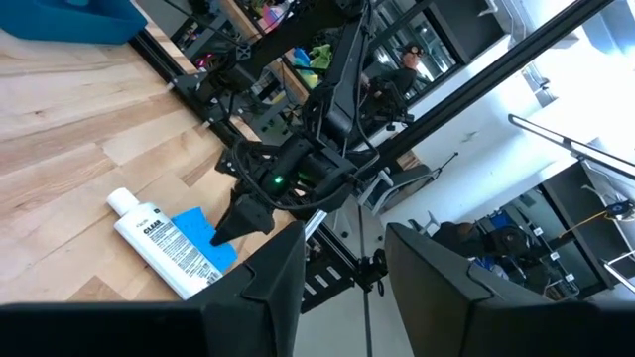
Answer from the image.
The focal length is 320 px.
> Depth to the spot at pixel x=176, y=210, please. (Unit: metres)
It's about 0.491 metres away.
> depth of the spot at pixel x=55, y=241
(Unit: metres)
Roughly 0.324 metres.
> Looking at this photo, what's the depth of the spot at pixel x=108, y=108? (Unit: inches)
19.9 inches from the camera.
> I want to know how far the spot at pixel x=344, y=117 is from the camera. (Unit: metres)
0.483 metres.
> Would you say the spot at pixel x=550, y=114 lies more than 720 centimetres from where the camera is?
no
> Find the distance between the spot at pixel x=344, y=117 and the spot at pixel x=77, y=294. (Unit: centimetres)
~38.4 centimetres
